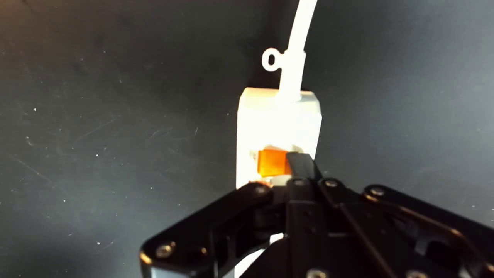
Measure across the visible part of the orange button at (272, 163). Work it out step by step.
Physical size ≈ 1.8 cm
Endpoints: (271, 148), (274, 176)
Apparent size = √((274 - 271)² + (176 - 148)²) = 28 px
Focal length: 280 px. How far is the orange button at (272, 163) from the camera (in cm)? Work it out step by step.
Depth = focal length · physical size / apparent size = 280 · 1.8 / 28 = 18.0 cm
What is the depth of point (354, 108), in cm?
19.9
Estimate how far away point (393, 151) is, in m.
0.21
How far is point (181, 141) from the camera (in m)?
0.23
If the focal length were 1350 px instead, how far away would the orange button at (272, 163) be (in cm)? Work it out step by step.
Depth = focal length · physical size / apparent size = 1350 · 1.8 / 28 = 86.8 cm
